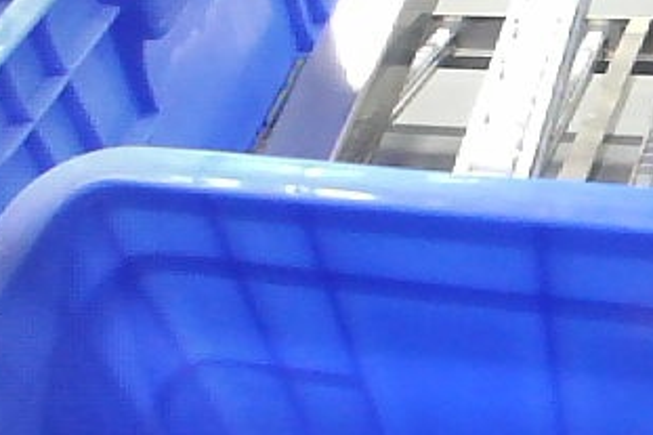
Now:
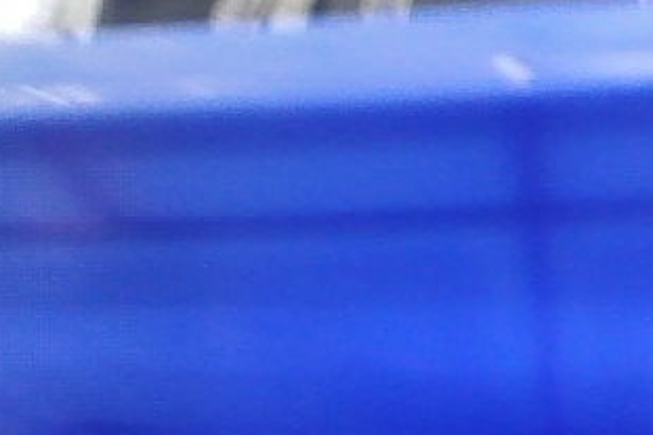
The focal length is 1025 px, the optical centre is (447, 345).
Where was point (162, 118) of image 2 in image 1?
out of view
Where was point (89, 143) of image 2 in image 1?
out of view
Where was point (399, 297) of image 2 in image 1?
out of view
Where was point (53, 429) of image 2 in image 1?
out of view
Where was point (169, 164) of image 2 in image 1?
out of view
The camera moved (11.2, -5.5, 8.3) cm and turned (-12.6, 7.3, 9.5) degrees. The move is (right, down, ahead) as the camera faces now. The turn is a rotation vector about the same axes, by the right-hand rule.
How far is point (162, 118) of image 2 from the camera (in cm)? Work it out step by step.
Match in image 1: out of view, so can't triangulate
Depth ≈ 14.4 cm
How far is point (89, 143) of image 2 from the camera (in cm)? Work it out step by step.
Match in image 1: out of view, so can't triangulate
Depth ≈ 14.9 cm
